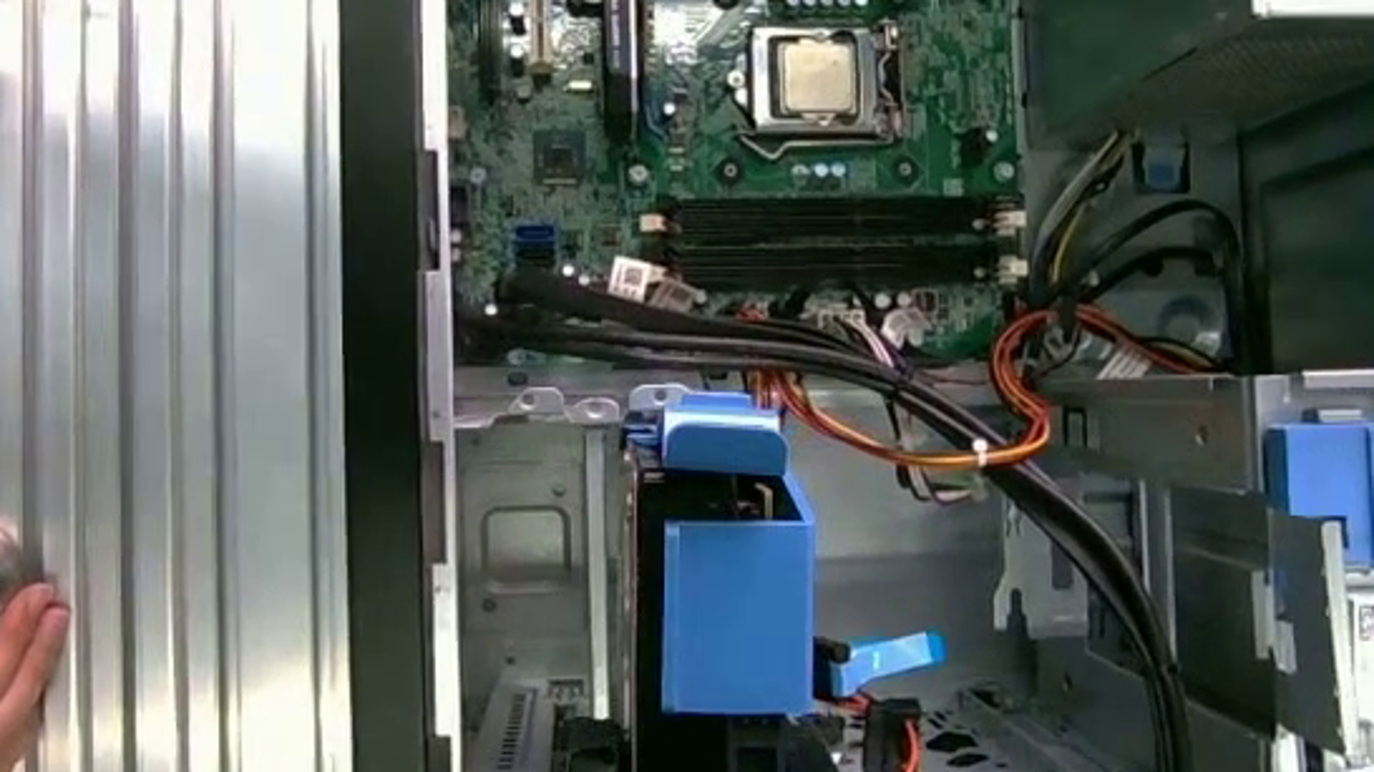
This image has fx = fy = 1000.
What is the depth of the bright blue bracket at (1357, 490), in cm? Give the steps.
True size ≈ 3.9 cm
Endpoints: (1357, 423), (1357, 567)
Apparent size = 567 − 423 = 144 px
Distance = focal length × true size ÷ apparent size = 1000 × 3.9 ÷ 144 = 27.1 cm
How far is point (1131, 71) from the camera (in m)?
0.35
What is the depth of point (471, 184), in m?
0.41
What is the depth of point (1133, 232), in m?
0.41
